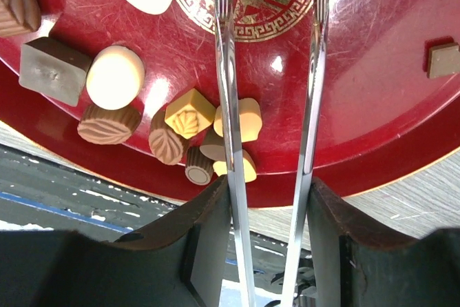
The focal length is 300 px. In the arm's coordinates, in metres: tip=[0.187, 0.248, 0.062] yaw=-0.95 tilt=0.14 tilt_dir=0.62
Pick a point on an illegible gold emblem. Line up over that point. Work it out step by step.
Illegible gold emblem: pixel (272, 6)
Spot straight below the gripper: (268, 118)
Error right in the image ≈ 0.002 m
Error up in the image ≈ 0.068 m
Image right, in the arm's axes = (cos(yaw), sin(yaw)) = (cos(-0.95), sin(-0.95)) = (0.582, -0.813)
Image up, in the arm's axes = (-sin(yaw), cos(yaw)) = (0.813, 0.582)
Move = error right × image right + error up × image up = 0.002 × (0.582, -0.813) + 0.068 × (0.813, 0.582) = (0.056, 0.038) m
Target = tip + move = (0.187, 0.248) + (0.056, 0.038) = (0.243, 0.286) m
Distance to move = √(0.056² + 0.038²) = 0.068 m
Lined up before the move (within 0.02 m)? 0.068 ≥ 0.02, so no
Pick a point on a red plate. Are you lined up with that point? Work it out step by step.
Red plate: pixel (400, 117)
Spot straight below the gripper: (268, 118)
Error right in the image ≈ 0.084 m
Error up in the image ≈ 0.000 m
Image right, in the arm's axes = (cos(yaw), sin(yaw)) = (cos(-0.95), sin(-0.95)) = (0.582, -0.813)
Image up, in the arm's axes = (-sin(yaw), cos(yaw)) = (0.813, 0.582)
Move = error right × image right + error up × image up = 0.084 × (0.582, -0.813) + 0.000 × (0.813, 0.582) = (0.049, -0.068) m
Target = tip + move = (0.187, 0.248) + (0.049, -0.068) = (0.236, 0.180) m
Distance to move = √(0.049² + (-0.068)²) = 0.084 m
Lined up (within 0.02 m)? 0.084 ≥ 0.02, so no
